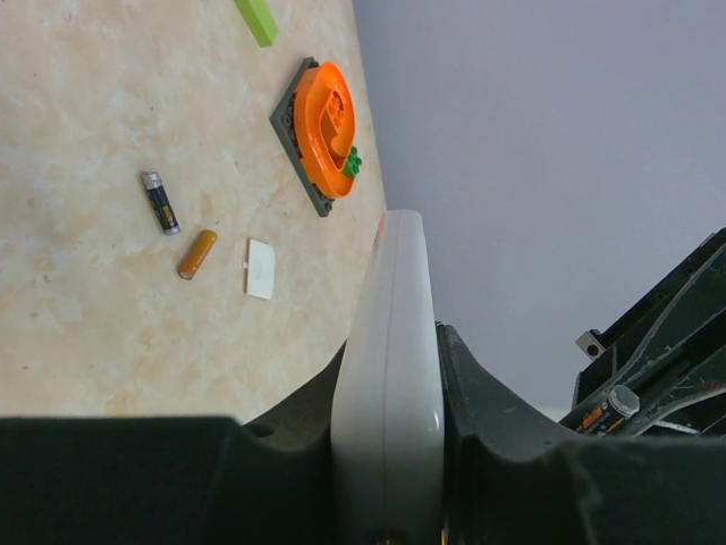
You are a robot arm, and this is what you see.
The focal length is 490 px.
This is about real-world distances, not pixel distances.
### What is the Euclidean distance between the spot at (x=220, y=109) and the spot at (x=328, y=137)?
Approximately 6.0 in.

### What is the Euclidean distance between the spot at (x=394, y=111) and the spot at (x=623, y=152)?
Approximately 14.1 in.

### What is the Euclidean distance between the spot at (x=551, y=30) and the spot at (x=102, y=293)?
Approximately 26.7 in.

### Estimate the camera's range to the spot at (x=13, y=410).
Close to 9.7 in.

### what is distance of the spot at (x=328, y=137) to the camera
I'd say 21.3 in.

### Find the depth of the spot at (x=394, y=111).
31.2 in or so.

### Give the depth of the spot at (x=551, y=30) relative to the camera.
26.9 in or so.

